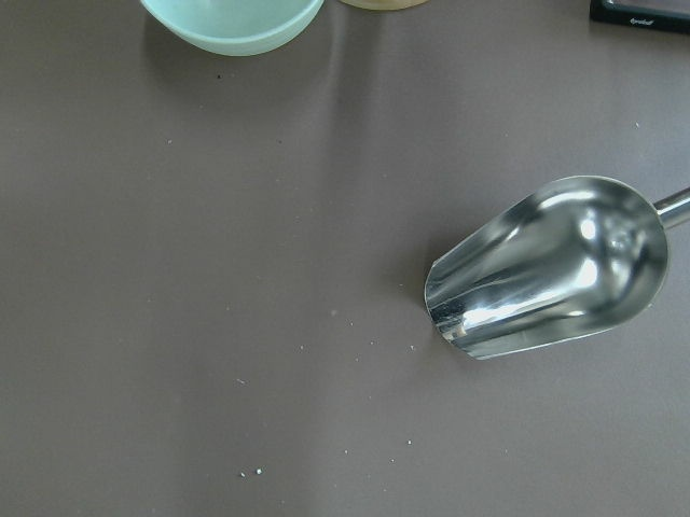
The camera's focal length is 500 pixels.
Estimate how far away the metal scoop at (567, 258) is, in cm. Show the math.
Physical span: about 15.3 cm
Endpoints: (425, 291), (665, 236)
Span in the image = sqrt((665 - 425)^2 + (291 - 236)^2) = 246 px
Distance = focal length * physical span / span in the image = 500 * 15.3 / 246 = 31.1 cm
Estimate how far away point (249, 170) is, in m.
0.352
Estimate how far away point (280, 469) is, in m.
0.334
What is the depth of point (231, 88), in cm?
35.8
